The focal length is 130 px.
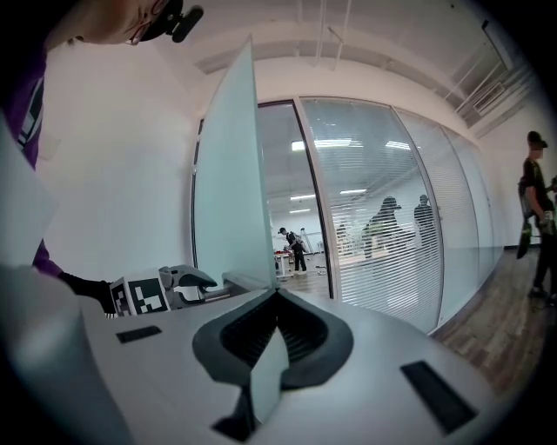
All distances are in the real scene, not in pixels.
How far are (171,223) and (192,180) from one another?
0.36 m

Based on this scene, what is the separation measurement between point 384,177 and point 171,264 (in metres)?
1.56

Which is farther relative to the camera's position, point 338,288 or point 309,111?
point 309,111

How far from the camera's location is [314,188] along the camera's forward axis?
2.563 feet

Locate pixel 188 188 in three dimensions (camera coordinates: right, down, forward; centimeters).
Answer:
(-64.0, -24.7, 81.3)

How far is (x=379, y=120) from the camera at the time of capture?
0.86 metres

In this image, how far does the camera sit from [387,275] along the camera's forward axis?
714mm

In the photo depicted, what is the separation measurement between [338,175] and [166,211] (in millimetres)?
1122

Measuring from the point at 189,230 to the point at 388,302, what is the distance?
1489mm

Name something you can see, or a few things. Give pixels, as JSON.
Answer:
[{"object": "door", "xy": [228, 175]}]

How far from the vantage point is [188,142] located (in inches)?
32.05

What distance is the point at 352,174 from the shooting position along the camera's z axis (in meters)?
0.81

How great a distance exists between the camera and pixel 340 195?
791 mm

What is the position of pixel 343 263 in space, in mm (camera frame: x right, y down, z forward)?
(394, 249, 730)

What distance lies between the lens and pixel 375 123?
0.86 m

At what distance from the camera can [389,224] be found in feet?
2.49
